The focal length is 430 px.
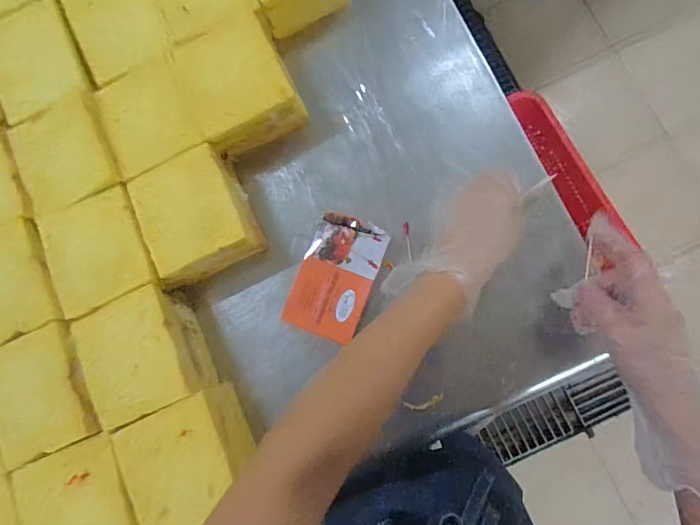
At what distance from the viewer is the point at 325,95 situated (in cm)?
45.7

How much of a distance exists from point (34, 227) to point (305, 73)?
0.300 meters

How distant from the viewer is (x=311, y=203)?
0.445 m

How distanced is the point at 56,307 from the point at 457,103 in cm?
42.0

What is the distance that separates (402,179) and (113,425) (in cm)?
34.1

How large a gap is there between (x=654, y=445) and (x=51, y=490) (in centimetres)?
46.0

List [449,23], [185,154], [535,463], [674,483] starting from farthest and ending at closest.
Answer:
1. [535,463]
2. [449,23]
3. [185,154]
4. [674,483]

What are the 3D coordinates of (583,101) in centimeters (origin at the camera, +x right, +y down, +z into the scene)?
(69.6, -48.0, 127.5)

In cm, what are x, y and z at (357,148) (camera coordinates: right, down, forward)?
(0.8, -11.8, 44.8)

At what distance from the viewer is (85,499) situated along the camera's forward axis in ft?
1.184

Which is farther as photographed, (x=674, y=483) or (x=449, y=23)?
(x=449, y=23)

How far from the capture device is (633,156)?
123.4cm

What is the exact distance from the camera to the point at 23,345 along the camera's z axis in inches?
15.22

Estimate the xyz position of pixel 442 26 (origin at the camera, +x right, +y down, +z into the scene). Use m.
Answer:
(0.095, -0.242, 0.441)

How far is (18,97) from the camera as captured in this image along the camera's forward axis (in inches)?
16.68

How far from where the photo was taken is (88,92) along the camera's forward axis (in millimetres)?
420

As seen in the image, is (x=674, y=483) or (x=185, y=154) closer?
(x=674, y=483)

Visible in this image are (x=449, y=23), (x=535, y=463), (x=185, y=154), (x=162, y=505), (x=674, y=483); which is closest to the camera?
(x=674, y=483)

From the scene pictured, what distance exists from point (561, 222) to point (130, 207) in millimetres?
403

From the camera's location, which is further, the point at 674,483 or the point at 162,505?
the point at 162,505

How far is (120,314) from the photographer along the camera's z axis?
37.9 centimetres

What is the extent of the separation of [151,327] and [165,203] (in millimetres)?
111

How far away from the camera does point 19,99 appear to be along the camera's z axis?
0.424 m
